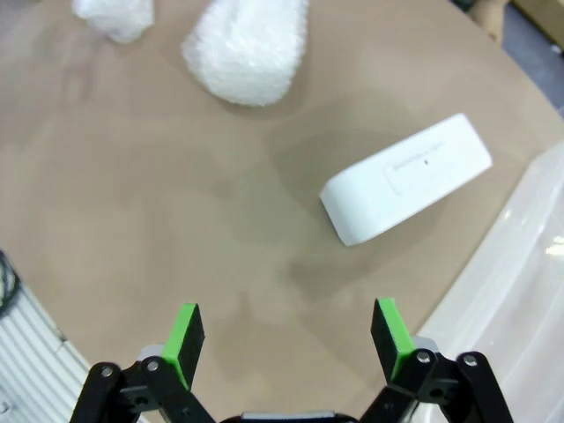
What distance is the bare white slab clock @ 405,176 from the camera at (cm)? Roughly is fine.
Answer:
21 centimetres.
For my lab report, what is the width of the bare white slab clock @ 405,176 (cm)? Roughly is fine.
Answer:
5 centimetres.
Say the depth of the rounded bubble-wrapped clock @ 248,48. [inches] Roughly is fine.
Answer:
8 inches.
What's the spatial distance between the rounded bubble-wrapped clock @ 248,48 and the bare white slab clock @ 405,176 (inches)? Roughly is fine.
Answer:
5 inches.
